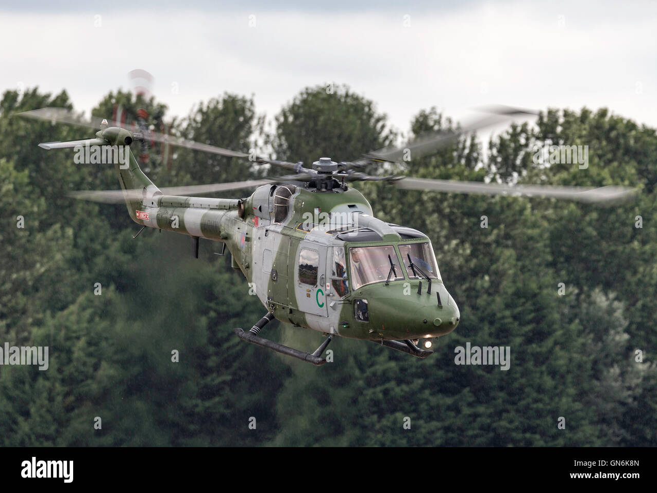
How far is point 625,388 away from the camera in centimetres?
7922

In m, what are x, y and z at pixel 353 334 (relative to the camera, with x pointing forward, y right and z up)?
(26.91, 0.56, -2.00)

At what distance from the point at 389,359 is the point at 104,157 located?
29861mm

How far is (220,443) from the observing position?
7245cm

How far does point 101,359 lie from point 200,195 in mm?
13224

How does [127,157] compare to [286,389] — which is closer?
[127,157]

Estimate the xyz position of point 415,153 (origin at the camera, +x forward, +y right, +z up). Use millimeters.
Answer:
(27950, 2065, 2193)

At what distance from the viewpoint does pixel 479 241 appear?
244 feet

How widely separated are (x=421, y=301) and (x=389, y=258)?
4.64ft

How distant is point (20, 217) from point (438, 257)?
26.7 meters

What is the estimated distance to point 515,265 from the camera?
74670 millimetres

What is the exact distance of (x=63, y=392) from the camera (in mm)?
67648

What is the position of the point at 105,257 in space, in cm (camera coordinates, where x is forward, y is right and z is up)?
(6902, -1303, -62)

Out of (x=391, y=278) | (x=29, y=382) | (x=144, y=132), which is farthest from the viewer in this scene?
(x=29, y=382)

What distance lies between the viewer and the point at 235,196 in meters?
74.3

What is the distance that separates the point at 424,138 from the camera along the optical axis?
27.8 metres

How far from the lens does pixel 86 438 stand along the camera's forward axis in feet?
227

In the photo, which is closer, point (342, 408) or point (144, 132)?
point (144, 132)

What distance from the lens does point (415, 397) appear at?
72.6m

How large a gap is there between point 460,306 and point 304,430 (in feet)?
41.1

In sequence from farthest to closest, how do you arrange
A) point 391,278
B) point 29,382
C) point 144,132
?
1. point 29,382
2. point 144,132
3. point 391,278

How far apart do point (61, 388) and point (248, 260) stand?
4006cm

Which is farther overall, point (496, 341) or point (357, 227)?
point (496, 341)
